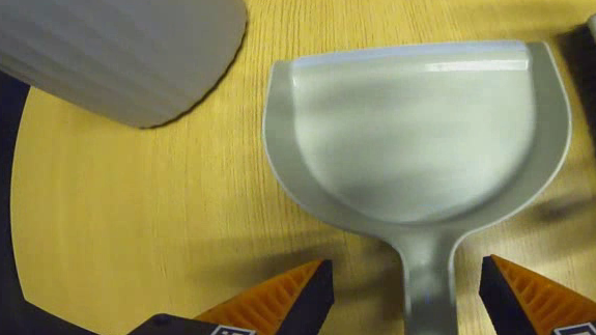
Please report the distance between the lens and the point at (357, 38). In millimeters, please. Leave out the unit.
238
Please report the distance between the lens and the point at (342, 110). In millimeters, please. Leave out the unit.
221
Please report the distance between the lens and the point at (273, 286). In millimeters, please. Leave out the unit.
131
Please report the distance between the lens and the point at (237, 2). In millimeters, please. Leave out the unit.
243
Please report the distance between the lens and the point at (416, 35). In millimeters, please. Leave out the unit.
222
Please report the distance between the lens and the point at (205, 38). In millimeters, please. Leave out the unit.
220
